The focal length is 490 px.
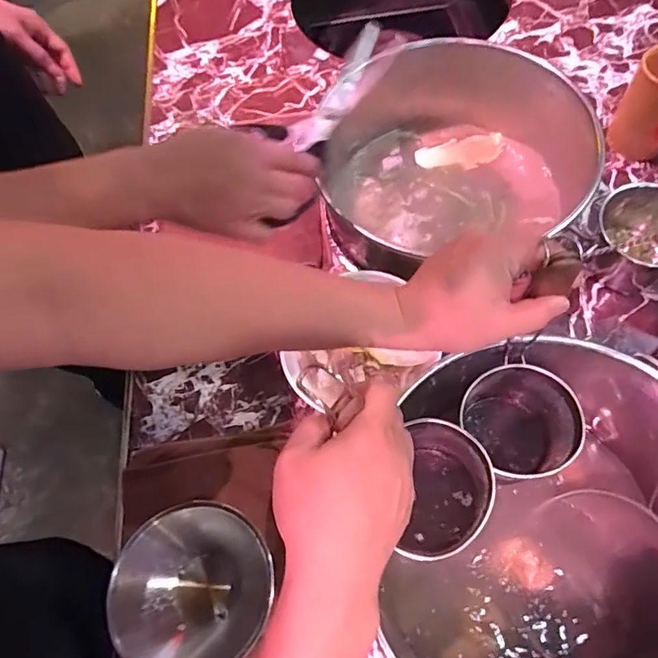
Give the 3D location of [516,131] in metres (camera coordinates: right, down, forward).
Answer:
(0.293, -0.308, 0.754)

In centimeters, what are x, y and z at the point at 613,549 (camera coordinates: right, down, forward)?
(31.9, 24.7, 51.9)

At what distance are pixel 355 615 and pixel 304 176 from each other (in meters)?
0.37

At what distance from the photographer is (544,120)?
71.9cm

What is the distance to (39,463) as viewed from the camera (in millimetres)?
1471

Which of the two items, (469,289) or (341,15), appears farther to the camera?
(341,15)

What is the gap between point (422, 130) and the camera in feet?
2.61

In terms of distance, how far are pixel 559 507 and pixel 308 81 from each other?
0.75 metres

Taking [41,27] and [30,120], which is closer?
[30,120]

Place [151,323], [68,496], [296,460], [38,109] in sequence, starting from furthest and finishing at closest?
[68,496] > [38,109] > [151,323] > [296,460]

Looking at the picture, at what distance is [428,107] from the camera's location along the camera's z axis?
2.507 feet

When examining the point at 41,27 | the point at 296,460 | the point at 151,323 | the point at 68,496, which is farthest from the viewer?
the point at 68,496

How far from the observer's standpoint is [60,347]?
1.018ft

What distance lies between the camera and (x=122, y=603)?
1.488 feet

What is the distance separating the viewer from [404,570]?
560 mm

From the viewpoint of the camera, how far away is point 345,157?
81.5 centimetres

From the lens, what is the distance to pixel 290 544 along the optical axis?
26.2 centimetres

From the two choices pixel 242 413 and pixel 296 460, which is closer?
pixel 296 460

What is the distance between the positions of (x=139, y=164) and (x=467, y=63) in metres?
0.51

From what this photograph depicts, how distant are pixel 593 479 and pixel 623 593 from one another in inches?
5.13

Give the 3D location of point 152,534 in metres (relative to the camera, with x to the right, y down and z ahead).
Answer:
(-0.168, 0.198, 0.483)

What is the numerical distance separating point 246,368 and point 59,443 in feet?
3.75

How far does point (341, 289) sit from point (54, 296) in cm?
17.0
